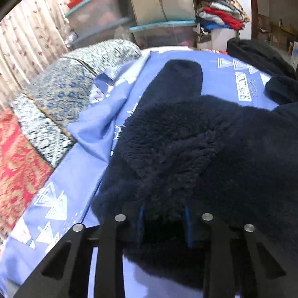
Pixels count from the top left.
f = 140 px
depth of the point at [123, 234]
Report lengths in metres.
about 0.069m
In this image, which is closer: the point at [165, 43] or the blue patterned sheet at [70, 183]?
the blue patterned sheet at [70, 183]
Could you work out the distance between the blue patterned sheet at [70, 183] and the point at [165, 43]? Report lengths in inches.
about 33.9in
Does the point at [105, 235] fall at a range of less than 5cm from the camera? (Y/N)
N
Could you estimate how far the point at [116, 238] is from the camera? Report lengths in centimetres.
about 6.3cm
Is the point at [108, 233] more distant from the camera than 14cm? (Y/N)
N
